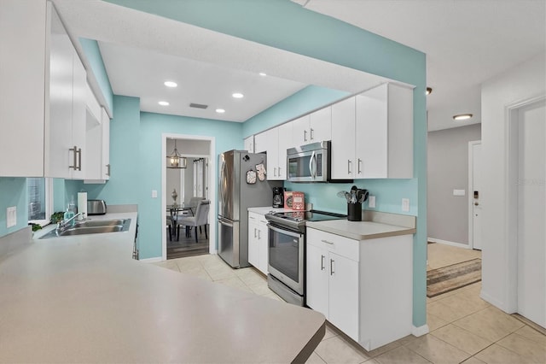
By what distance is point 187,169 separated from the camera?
911 cm

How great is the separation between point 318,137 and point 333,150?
0.30 metres

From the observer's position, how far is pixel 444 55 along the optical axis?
2363 mm

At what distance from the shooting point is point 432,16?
1.82m

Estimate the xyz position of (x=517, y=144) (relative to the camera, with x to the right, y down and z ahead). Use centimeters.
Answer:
(250, -38, 270)

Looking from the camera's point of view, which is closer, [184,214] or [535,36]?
[535,36]

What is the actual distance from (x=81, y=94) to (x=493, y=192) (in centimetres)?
383

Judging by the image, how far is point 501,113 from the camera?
275 cm

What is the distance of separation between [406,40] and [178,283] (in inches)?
93.6

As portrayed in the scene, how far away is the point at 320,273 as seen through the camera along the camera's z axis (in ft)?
8.01

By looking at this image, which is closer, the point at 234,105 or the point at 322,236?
the point at 322,236

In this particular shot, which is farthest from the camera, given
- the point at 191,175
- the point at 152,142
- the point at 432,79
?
the point at 191,175

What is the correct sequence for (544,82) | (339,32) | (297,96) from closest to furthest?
1. (339,32)
2. (544,82)
3. (297,96)

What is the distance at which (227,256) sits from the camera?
14.1ft

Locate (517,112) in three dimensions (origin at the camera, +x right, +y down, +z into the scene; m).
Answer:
(2.48, -0.71, 2.69)

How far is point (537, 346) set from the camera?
218cm

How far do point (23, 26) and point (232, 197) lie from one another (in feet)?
10.5

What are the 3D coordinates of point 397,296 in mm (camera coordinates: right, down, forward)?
(1054, 961, 2229)

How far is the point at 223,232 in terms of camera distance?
14.8 ft

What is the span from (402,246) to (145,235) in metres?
3.79

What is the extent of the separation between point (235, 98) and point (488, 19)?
2.76 meters

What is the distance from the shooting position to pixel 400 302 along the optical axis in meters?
2.24

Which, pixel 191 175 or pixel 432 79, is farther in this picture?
pixel 191 175
